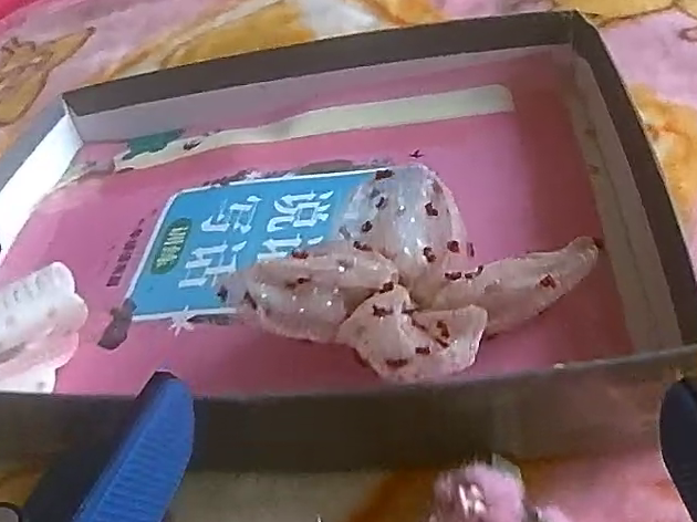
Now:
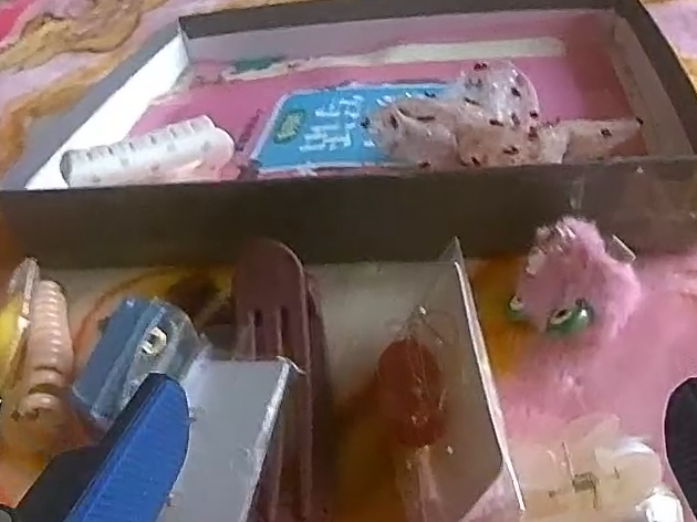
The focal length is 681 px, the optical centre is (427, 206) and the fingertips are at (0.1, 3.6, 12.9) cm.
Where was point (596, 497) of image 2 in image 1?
out of view
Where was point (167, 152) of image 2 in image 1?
[7, 326]
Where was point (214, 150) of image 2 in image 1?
[63, 315]
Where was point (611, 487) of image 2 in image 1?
out of view
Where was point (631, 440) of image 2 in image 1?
out of view
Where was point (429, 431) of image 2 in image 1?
out of view
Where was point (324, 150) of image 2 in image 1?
[204, 288]
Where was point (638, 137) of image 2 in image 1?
[597, 273]
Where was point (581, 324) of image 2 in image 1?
out of view
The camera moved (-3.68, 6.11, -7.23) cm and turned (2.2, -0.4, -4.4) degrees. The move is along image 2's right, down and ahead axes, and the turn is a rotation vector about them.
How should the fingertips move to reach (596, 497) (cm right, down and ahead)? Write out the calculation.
In image 1: out of view, so can't triangulate
Depth by eye ≈ 15.0 cm
Right of the camera ≈ 4.1 cm
Down from the camera ≈ 7.0 cm
Offset = (right, down, depth) - fingertips = (4.1, 7.0, 15.0) - (0.1, 3.6, 12.9) = (4.0, 3.4, 2.1) cm
If I closed now, would that point be between the fingertips? no
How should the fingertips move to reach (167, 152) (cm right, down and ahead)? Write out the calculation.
In image 1: (7, 326)
Lens distortion: too large to triangulate
Depth by eye ≈ 27.5 cm
Right of the camera ≈ -11.1 cm
Down from the camera ≈ -2.3 cm
Offset = (right, down, depth) - fingertips = (-11.1, -2.3, 27.5) - (0.1, 3.6, 12.9) = (-11.2, -5.9, 14.6) cm
If I closed now, would that point be between the fingertips? no
